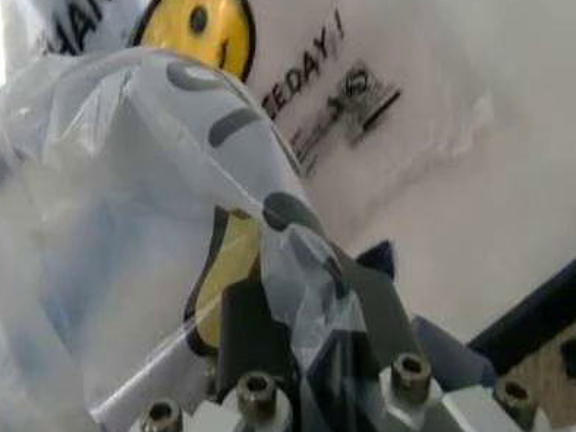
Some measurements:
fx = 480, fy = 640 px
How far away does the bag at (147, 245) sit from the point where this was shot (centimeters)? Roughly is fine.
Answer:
15 centimeters
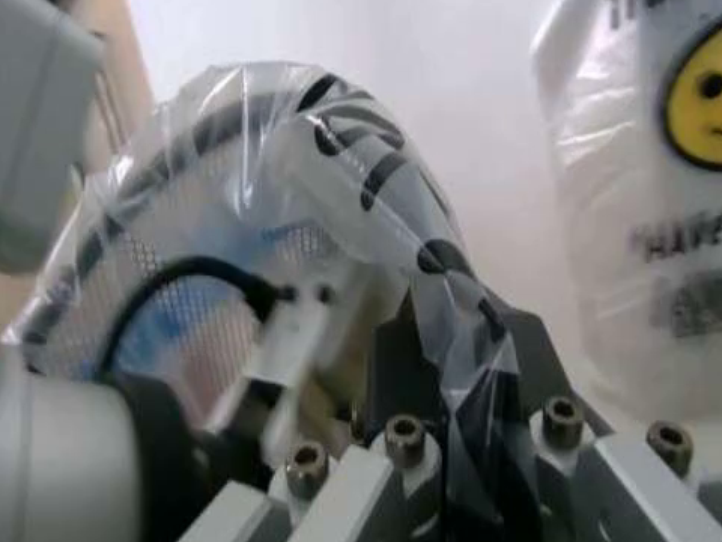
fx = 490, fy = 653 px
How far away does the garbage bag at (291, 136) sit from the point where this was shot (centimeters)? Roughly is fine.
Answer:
14 centimeters
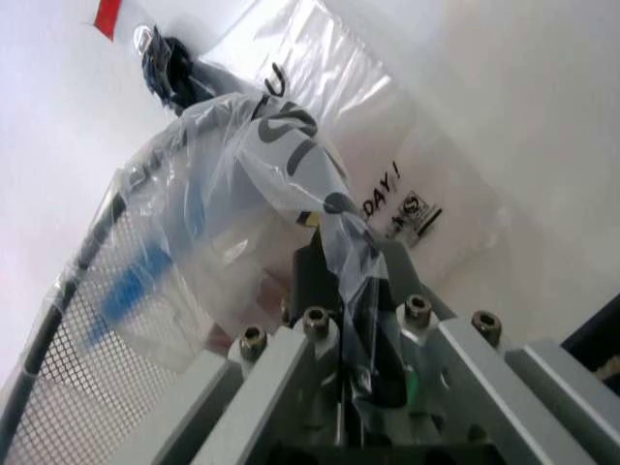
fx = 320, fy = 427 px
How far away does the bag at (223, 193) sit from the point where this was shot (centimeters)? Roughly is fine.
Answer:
15 centimeters
